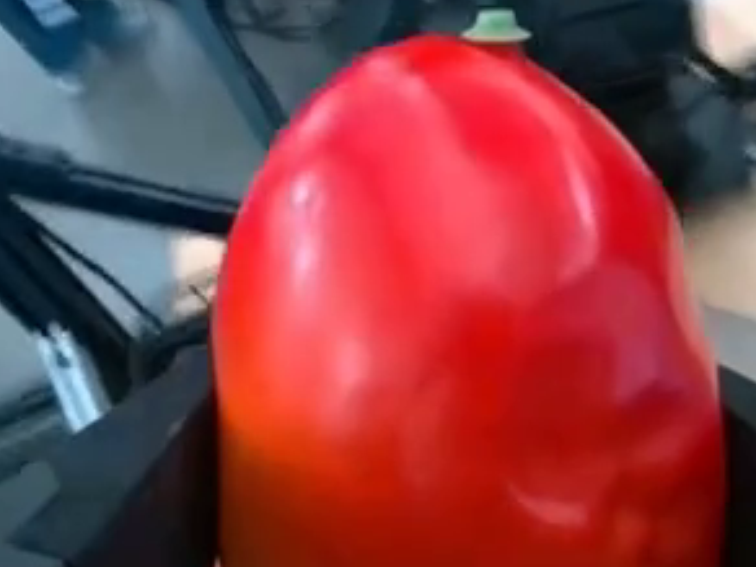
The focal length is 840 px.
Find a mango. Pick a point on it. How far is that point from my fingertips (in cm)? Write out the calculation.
Where the fingertips would meet: at (431, 404), depth ≈ 10.9 cm
Mango: at (469, 317), depth ≈ 7.7 cm
Forward = object depth - fingertip depth = 7.7 - 10.9 = -3.2 cm
Right of the fingertips ≈ 0.0 cm
Down from the fingertips ≈ -1.3 cm
Straight-line distance = √(forward² + right² + down²) = √((-3.2)² + 0.0² + (-1.3)²) = 3.5 cm
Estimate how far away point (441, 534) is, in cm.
7.8
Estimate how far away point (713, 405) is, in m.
0.09
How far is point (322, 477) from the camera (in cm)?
8.0
